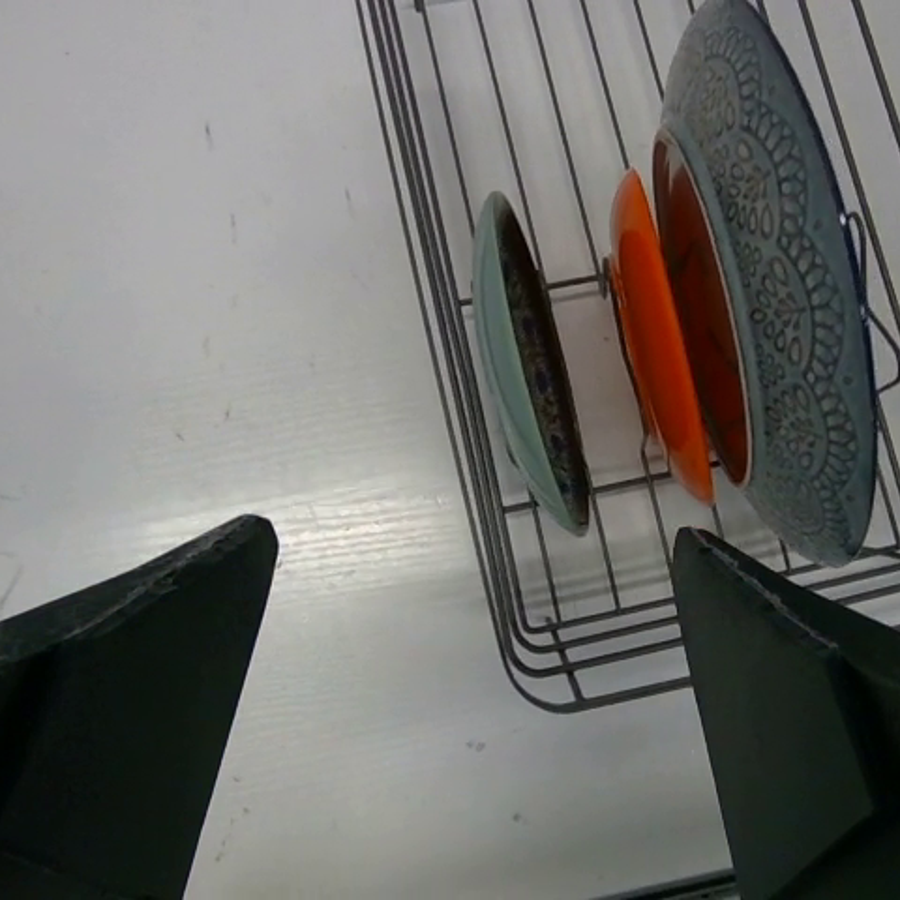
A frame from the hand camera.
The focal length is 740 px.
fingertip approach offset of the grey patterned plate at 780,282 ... 85 mm.
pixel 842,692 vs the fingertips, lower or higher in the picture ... Lower.
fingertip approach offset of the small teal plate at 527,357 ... 109 mm.
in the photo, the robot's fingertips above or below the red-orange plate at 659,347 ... Below.
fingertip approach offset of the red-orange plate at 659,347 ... 116 mm.
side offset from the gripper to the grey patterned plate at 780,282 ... Right 84 mm.
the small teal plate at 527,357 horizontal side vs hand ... Right.
